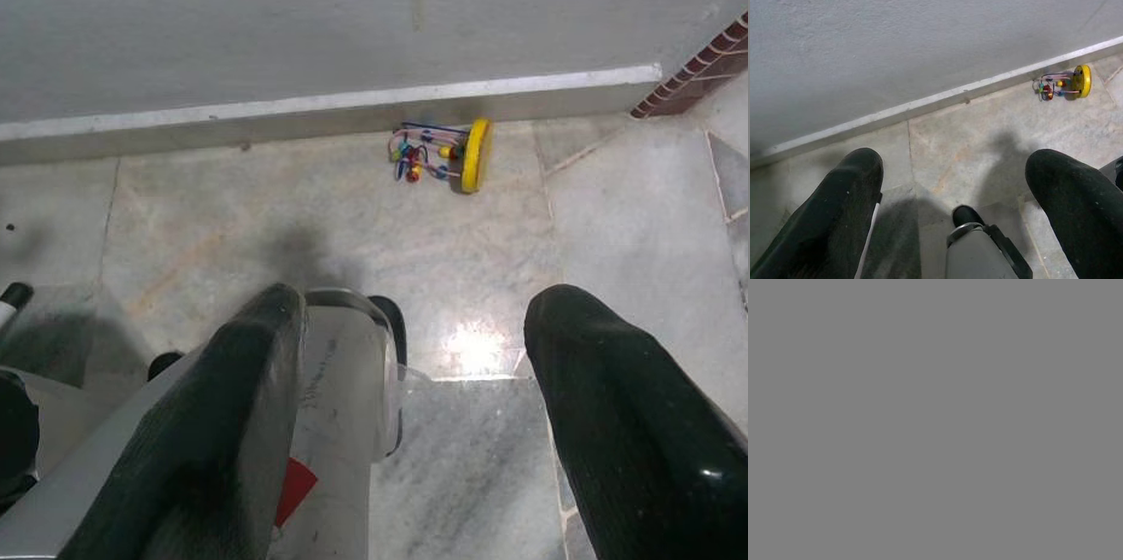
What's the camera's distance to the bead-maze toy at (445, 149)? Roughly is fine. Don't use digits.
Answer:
Sixty-three centimetres.
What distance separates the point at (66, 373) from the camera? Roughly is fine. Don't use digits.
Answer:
Sixty-seven centimetres.
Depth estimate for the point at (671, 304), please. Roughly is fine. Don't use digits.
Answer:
Sixty-two centimetres.
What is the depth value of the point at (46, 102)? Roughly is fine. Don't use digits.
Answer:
Fifty-three centimetres.
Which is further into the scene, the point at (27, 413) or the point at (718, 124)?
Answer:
The point at (718, 124).
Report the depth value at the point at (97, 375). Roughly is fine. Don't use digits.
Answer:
Sixty-six centimetres.
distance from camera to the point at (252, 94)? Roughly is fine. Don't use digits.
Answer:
Fifty-five centimetres.
